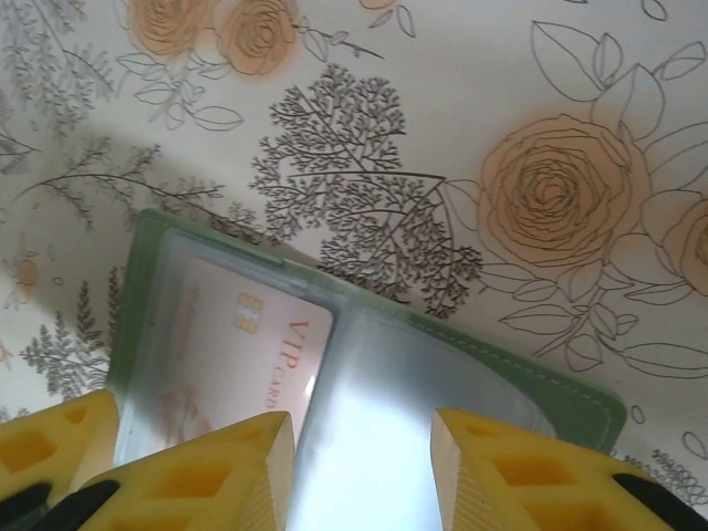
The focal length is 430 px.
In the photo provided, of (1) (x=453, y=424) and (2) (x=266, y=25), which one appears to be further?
(2) (x=266, y=25)

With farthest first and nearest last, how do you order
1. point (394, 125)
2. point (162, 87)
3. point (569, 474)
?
1. point (162, 87)
2. point (394, 125)
3. point (569, 474)

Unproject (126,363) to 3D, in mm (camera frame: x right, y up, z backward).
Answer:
(-90, -39, -168)

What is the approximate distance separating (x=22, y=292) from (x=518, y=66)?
8.49 inches

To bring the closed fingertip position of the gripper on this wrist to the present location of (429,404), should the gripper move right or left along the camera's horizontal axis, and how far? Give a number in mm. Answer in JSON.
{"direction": "right", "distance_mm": 20}

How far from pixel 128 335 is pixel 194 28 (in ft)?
0.383

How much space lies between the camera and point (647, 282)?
10.5cm

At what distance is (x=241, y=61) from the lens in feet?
0.473

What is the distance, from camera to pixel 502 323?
0.385ft

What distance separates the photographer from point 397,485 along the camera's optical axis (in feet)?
0.424

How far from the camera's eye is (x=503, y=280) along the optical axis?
0.117m

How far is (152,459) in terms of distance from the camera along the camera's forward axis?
7.0cm

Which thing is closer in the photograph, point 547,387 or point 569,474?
point 569,474

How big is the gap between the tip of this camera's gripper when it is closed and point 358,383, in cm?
4.0

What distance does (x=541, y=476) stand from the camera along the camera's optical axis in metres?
0.071

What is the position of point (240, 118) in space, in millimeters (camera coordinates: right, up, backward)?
(-39, 49, -145)

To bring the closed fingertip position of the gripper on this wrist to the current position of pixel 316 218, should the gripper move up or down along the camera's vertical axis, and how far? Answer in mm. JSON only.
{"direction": "up", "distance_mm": 50}

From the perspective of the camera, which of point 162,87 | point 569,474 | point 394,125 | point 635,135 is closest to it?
point 569,474

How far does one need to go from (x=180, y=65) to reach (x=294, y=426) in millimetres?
131

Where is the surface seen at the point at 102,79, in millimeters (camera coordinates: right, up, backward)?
(-100, 73, -167)

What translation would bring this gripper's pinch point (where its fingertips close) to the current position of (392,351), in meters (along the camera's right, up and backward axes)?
(0.009, 0.010, -0.035)

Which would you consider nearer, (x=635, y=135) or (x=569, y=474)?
(x=569, y=474)

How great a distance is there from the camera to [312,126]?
13.6 centimetres

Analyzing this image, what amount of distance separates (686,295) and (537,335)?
0.035m

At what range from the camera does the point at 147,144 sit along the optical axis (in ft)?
0.526

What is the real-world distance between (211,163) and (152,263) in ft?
0.149
